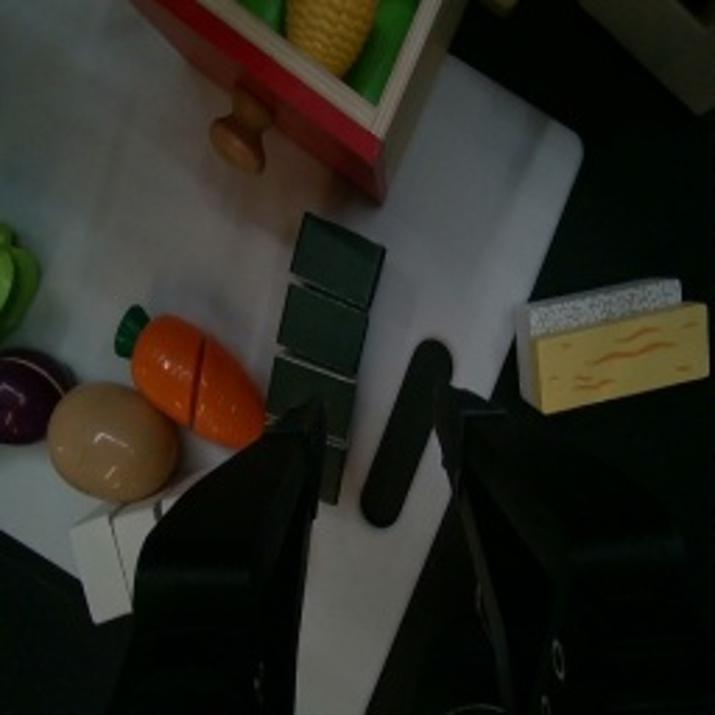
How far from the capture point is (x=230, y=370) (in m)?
0.205

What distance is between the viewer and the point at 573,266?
0.687 ft

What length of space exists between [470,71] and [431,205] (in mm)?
51

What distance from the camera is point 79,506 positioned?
0.230 metres

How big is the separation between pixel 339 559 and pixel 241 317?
106 millimetres

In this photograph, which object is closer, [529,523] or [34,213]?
[529,523]

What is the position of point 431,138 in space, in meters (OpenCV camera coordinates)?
(0.035, -0.078, 0.211)

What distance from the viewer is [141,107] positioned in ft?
0.711

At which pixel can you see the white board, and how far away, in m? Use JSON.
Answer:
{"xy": [473, 199], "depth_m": 0.210}

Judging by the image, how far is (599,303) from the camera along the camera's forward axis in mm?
199

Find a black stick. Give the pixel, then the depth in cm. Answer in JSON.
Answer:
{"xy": [406, 434], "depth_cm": 22.1}

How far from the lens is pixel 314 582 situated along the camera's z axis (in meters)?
0.228

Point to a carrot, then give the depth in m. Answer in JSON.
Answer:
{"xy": [191, 378], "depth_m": 0.197}

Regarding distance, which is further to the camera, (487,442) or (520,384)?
(520,384)

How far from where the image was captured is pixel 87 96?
219mm

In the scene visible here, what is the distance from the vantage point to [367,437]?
222mm

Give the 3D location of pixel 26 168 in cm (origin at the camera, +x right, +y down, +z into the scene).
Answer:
(-17.1, -7.2, 22.3)

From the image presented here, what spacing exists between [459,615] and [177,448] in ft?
0.518

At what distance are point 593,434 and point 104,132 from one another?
271mm

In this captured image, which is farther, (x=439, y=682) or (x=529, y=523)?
(x=439, y=682)

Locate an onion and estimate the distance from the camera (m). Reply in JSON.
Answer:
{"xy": [107, 439], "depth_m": 0.192}
